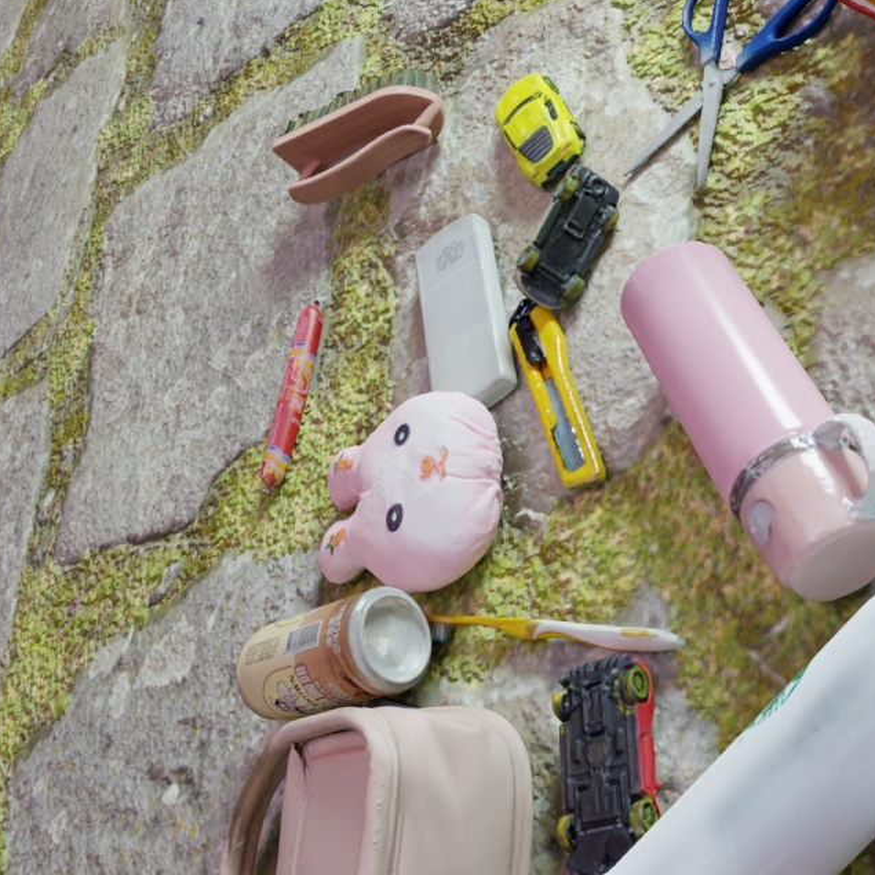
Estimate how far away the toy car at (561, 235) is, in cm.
77.3
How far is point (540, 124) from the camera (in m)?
0.837
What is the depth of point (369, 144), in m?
0.919
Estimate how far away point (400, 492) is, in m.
0.731
